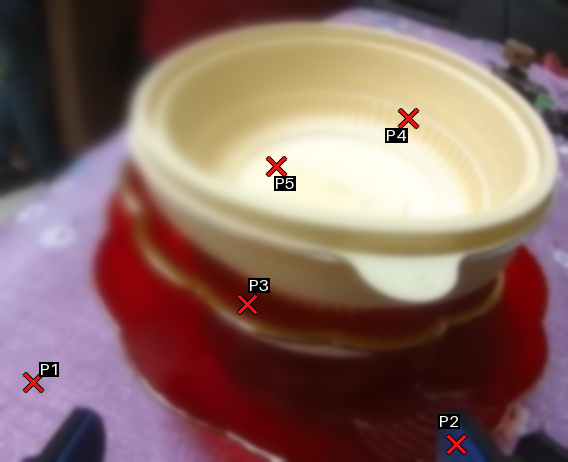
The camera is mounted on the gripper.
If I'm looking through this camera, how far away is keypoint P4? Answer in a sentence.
It's roughly 7.4 inches from the lens.
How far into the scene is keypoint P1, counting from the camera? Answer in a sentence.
Its depth is about 5.9 inches.
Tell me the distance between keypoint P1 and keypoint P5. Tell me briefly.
Somewhere around 5.6 inches.
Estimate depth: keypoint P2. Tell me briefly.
3.6 inches, roughly.
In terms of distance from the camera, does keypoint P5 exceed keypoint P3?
yes
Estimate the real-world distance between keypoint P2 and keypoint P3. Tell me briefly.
Best guess: 2.8 inches.
